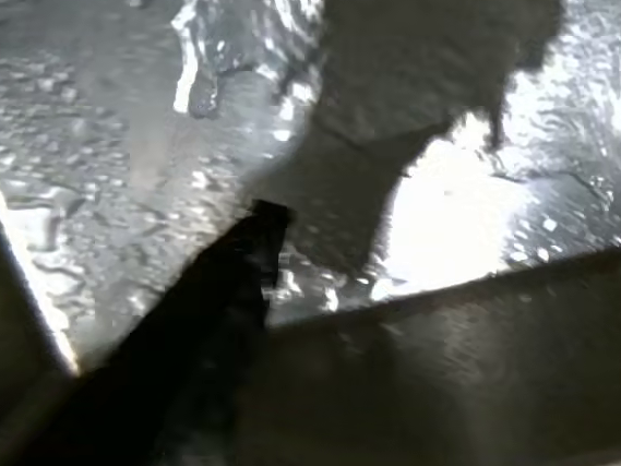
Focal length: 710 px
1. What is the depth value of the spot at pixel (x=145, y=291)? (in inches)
I'd estimate 21.2 in.
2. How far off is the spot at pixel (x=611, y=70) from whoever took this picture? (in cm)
Around 44.4 cm.
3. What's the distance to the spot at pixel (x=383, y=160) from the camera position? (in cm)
Estimated at 48.6 cm.
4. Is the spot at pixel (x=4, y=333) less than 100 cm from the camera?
yes
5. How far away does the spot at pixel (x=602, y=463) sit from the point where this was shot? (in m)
0.276 m from the camera.
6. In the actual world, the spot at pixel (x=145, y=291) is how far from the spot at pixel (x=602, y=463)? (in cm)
Looks like 35.6 cm.
